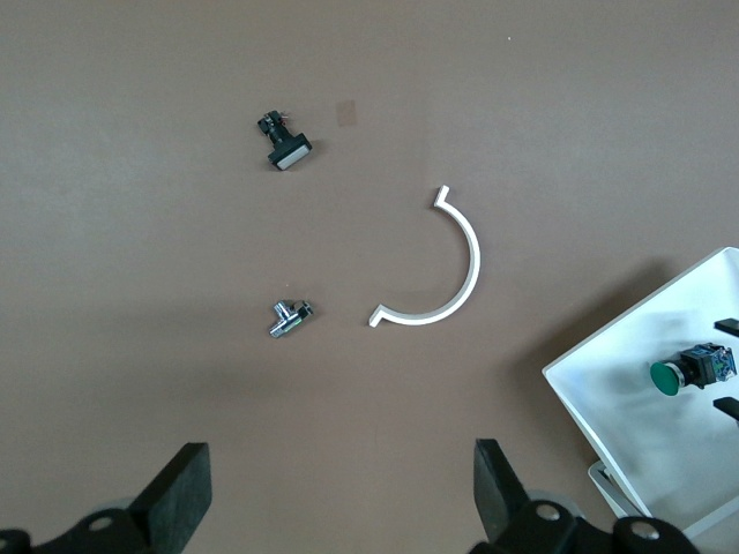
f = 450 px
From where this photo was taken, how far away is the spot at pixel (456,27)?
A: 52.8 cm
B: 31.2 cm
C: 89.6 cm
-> A
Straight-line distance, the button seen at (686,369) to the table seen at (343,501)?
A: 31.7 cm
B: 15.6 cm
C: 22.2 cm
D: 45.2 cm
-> D
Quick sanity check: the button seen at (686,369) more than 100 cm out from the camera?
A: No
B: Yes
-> A
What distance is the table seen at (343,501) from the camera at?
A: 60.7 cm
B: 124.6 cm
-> A
